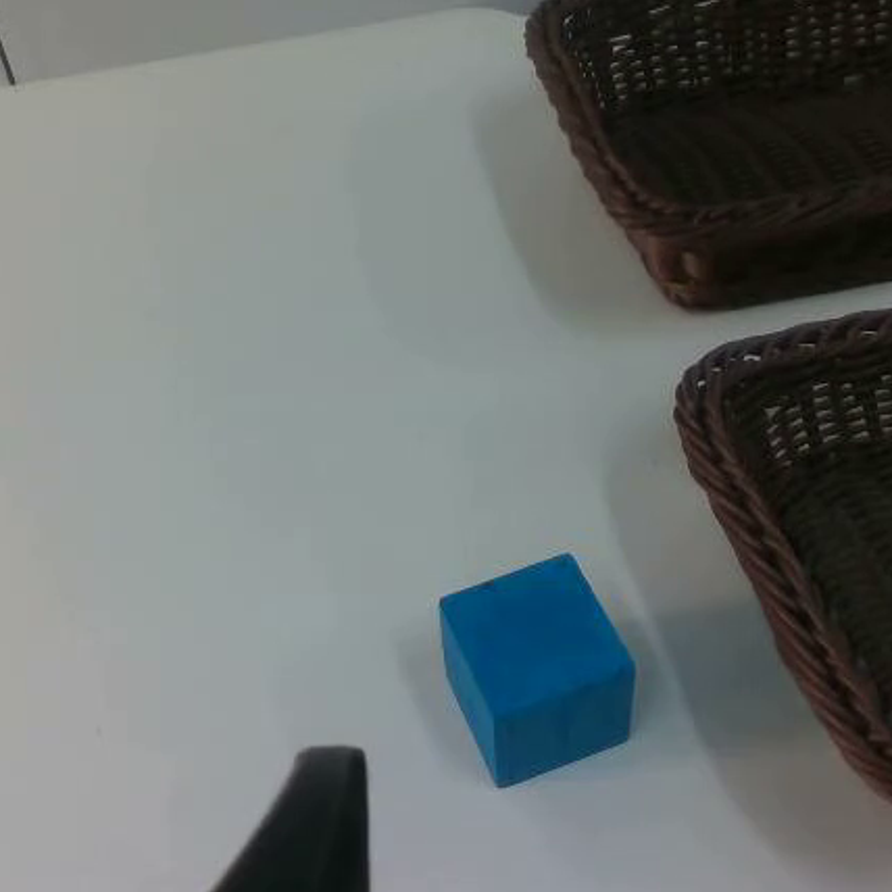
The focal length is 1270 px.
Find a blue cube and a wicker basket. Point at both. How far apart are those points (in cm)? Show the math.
Blue cube: pixel (540, 670), depth ≈ 40.4 cm
Wicker basket: pixel (874, 455), depth ≈ 49.0 cm
Gap across the image ≈ 15.3 cm
Depth gap = 49.0 − 40.4 = 8.6 cm
Straight-line distance = √(gap across the image² + depth gap²) = √(15.3² + 8.6²) = 17.6 cm
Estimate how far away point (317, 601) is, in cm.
48.6
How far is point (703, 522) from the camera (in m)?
0.495
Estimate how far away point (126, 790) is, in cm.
44.1
